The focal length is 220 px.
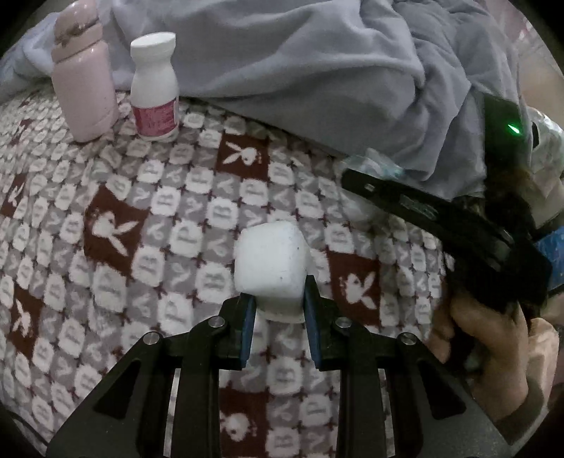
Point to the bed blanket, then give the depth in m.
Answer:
(148,226), 0.143 m

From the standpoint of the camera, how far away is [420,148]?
168mm

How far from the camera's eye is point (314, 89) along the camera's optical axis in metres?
0.155

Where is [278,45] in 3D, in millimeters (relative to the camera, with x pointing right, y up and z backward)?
(0, 156, -134)

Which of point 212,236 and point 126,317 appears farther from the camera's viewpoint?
point 212,236

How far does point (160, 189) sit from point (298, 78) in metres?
0.148

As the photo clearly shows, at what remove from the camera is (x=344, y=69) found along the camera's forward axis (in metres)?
0.130

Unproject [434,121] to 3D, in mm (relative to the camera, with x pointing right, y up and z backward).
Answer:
(148, 104, -149)

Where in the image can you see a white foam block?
(270, 265)

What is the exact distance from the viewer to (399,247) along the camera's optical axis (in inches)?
7.42

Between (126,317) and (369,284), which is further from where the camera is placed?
(369,284)

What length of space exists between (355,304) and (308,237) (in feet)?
0.215

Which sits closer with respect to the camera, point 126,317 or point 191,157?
point 126,317

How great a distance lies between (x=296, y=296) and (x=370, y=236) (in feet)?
0.394

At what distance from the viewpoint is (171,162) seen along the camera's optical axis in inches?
6.91

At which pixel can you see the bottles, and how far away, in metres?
(154, 88), 0.134 metres

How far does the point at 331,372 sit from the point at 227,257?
4.41 inches

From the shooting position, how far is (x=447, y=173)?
186 mm

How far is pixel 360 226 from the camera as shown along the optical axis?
188mm

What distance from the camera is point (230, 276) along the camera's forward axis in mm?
143
